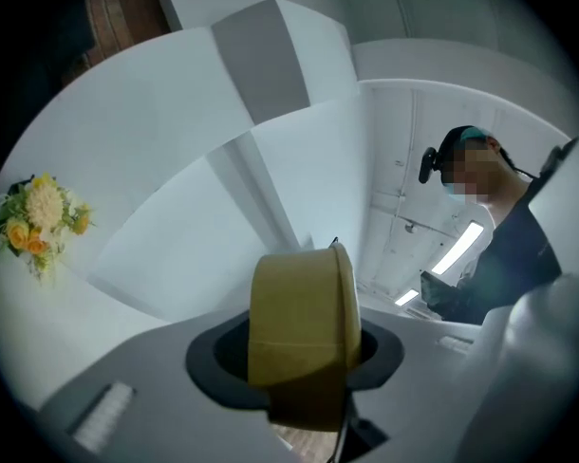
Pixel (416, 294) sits 2.3 m from the camera.
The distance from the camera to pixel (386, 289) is 3.3 m.
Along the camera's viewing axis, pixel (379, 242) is 2.4 m out.
